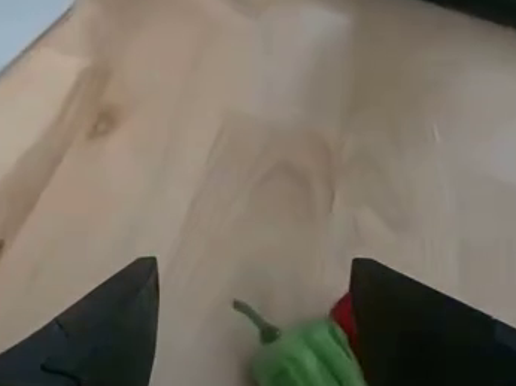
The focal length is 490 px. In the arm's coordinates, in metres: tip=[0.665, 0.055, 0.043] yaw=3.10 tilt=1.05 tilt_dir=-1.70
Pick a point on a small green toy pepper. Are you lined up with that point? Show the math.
Small green toy pepper: at (304, 368)
Going straight down, the gripper lands at: (228, 343)
Offset right in the image ≈ 0.016 m
Offset up in the image ≈ -0.011 m
Image right, in the arm's axes = (cos(yaw), sin(yaw)) = (cos(3.10), sin(3.10)) = (-0.999, 0.042)
Image up, in the arm's axes = (-sin(yaw), cos(yaw)) = (-0.042, -0.999)
Move = offset right · image right + offset up · image up = 0.016 · (-0.999, 0.042) + (-0.011) · (-0.042, -0.999) = (-0.016, 0.012) m
New position = tip + move = (0.665, 0.055) + (-0.016, 0.012) = (0.649, 0.067) m
Length of the move = √((-0.016)² + 0.012²) = 0.02000 m
Lined up (within 0.02 m)? 0.02000 ≥ 0.02, so no
